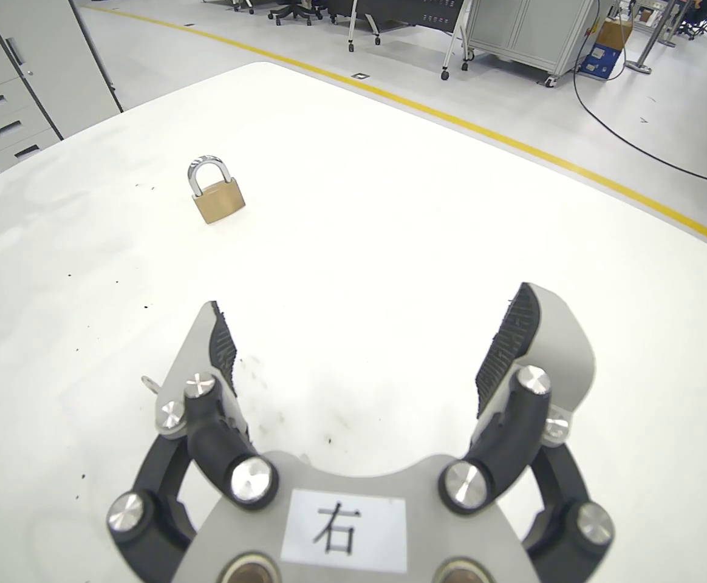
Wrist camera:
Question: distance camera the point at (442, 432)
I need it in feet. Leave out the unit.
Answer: 0.6

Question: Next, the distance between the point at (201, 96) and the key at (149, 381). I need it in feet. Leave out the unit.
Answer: 1.5

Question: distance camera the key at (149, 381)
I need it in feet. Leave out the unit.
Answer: 0.7

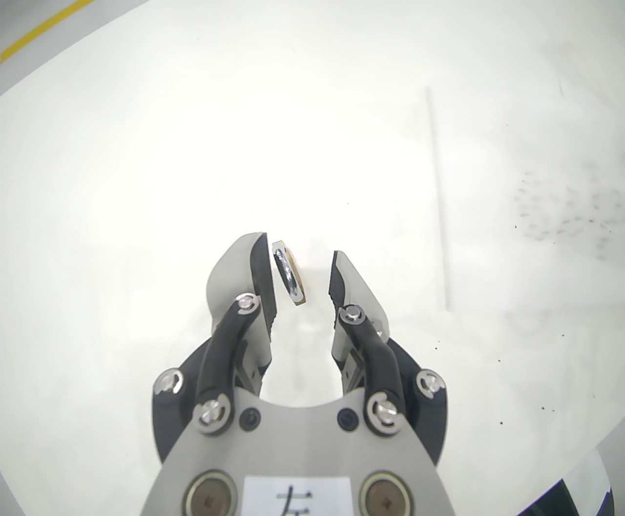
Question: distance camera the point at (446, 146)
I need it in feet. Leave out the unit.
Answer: 0.6

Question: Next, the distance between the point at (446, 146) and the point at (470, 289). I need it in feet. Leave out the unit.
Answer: 0.4

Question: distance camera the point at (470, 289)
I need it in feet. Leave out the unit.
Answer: 0.6

